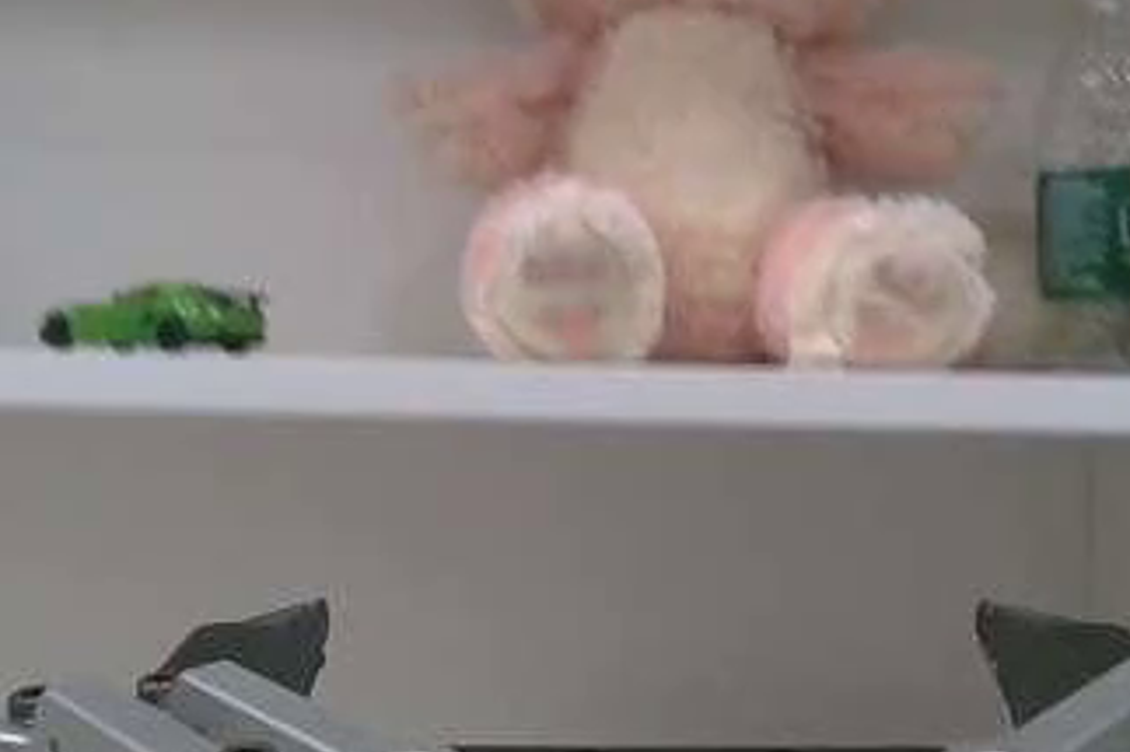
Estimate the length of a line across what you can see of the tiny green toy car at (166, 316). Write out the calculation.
Actual size ≈ 7.7 cm
Edge pixels: (47, 314), (264, 319)
Size in pixels = √((264 − 47)² + (319 − 314)²) = 217 px
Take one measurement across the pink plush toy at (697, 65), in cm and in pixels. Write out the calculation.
Actual size ≈ 20.0 cm
Edge pixels: (502, 62), (985, 71)
Size in pixels = √((985 − 502)² + (71 − 62)²) = 483 px
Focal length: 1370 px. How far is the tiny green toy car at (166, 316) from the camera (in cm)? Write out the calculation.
Distance = focal length × actual size / size in pixels = 1370 × 7.7 / 217 = 48.6 cm
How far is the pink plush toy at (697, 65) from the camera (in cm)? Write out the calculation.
Distance = focal length × actual size / size in pixels = 1370 × 20.0 / 483 = 56.7 cm
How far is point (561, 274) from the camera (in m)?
0.458
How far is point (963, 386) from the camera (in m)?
0.441
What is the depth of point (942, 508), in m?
0.681
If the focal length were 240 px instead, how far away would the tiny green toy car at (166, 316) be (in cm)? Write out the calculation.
Distance = focal length × actual size / size in pixels = 240 × 7.7 / 217 = 8.5 cm
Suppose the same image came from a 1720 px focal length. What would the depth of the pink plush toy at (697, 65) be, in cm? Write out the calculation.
Distance = focal length × actual size / size in pixels = 1720 × 20.0 / 483 = 71.2 cm
